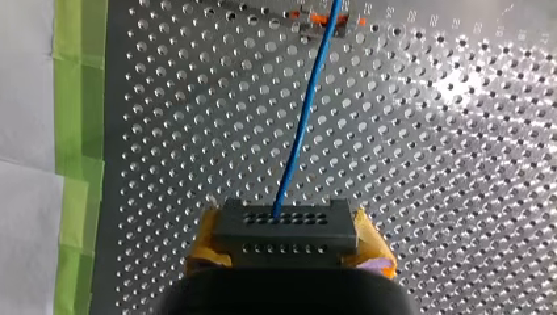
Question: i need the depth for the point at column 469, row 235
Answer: 41.2 cm.

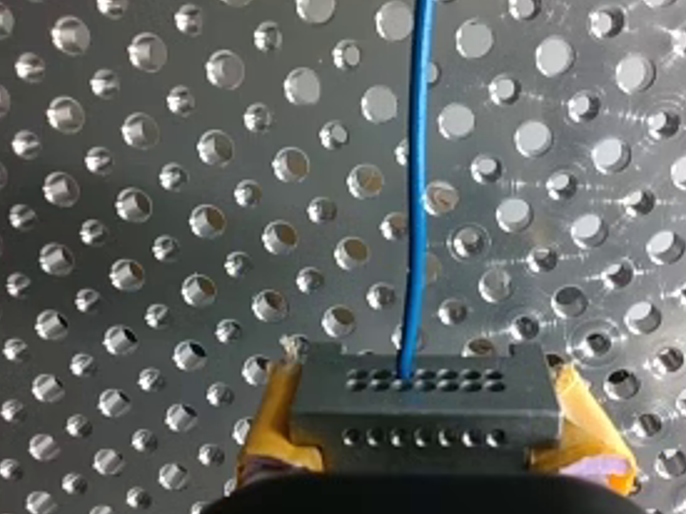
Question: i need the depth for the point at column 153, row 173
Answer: 20.7 cm.

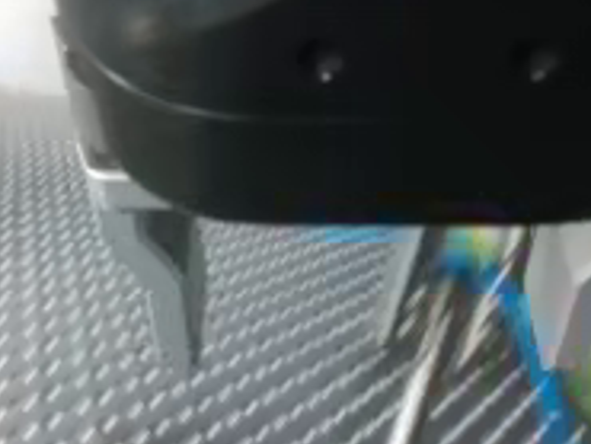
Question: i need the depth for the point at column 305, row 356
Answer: 45.6 cm.

